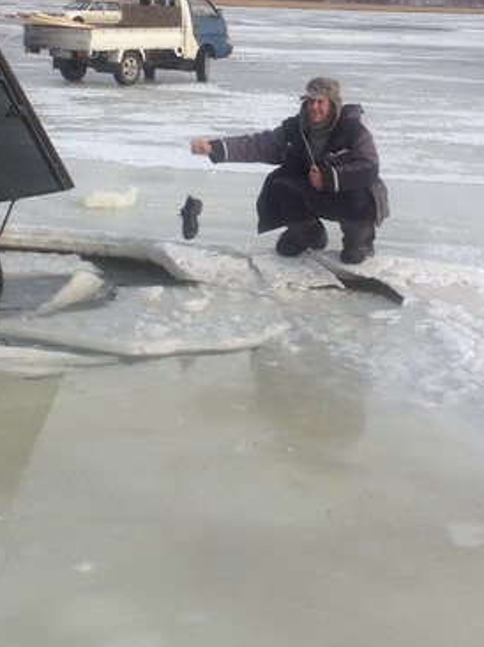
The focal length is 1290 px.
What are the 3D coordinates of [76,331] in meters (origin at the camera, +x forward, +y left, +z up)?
(5.54, 0.70, -0.03)

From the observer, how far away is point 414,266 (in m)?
6.85

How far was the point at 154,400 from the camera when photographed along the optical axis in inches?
187

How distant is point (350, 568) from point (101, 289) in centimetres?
323

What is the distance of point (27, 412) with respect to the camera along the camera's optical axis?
179 inches

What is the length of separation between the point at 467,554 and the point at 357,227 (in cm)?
356

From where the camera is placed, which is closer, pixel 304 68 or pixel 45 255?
pixel 45 255

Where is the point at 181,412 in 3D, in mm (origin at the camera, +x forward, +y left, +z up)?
(4617, 215, -312)

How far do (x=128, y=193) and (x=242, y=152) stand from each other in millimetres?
2147

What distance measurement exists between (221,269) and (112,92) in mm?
12670

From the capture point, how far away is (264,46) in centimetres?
3270

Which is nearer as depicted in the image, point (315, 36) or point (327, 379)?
point (327, 379)

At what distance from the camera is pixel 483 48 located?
3596 centimetres

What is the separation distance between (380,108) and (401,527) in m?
13.3

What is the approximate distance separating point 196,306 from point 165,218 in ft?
8.14

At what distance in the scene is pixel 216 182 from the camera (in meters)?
10.2

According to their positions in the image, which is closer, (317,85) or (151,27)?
(317,85)

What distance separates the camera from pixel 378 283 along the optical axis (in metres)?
6.49

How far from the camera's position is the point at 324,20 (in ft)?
192

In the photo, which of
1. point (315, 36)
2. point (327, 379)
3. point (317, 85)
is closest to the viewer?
point (327, 379)

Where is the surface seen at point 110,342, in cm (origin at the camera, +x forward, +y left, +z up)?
(530, 54, -7)

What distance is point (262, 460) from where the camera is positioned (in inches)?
165

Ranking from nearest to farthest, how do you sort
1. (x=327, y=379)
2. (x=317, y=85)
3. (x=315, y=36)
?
1. (x=327, y=379)
2. (x=317, y=85)
3. (x=315, y=36)
